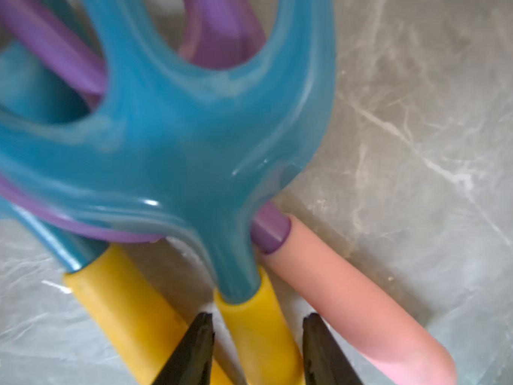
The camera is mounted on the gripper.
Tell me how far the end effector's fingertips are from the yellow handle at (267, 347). roughly 17 mm
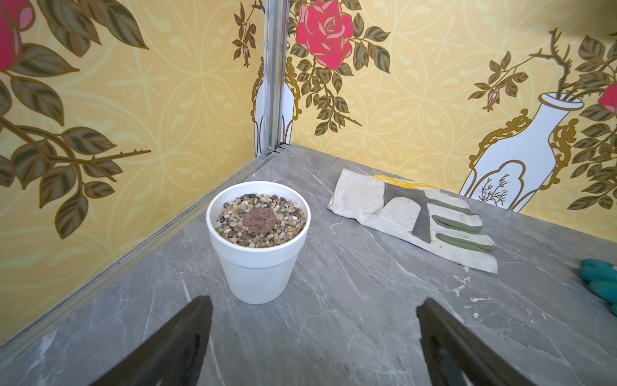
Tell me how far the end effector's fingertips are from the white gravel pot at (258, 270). roughly 93 mm
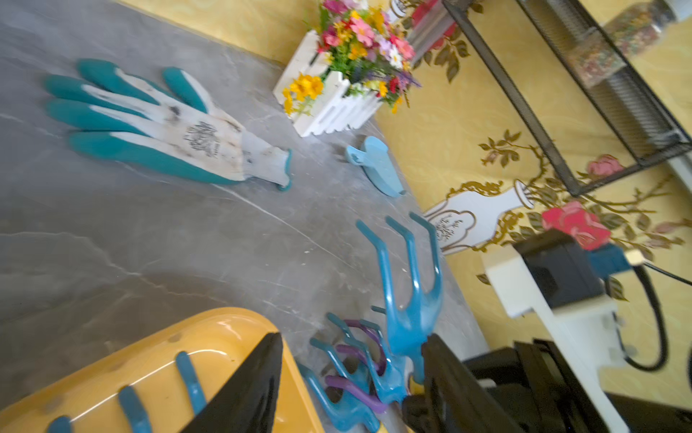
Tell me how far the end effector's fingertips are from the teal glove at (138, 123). roughly 270 mm
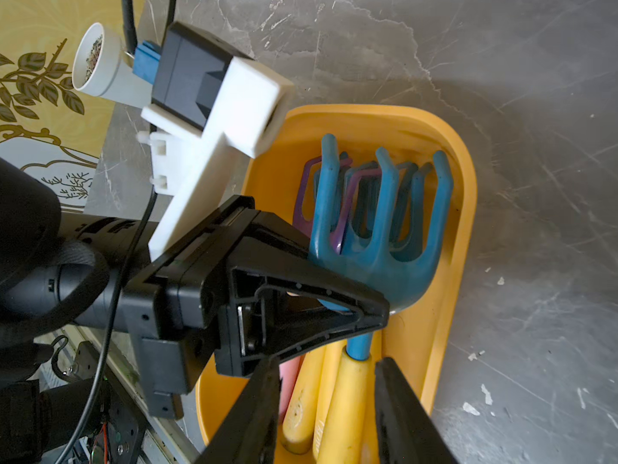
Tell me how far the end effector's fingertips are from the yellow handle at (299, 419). roughly 150 mm
